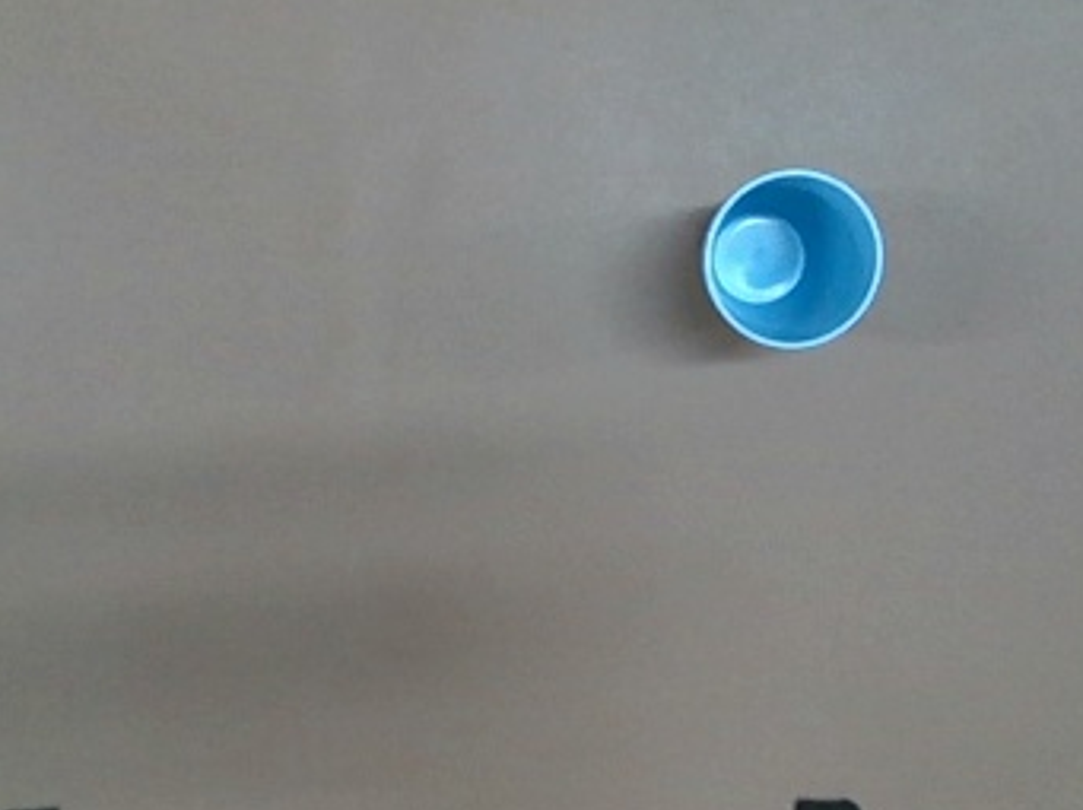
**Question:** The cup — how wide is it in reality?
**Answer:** 9.0 cm.

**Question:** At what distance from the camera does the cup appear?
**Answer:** 63.3 cm.

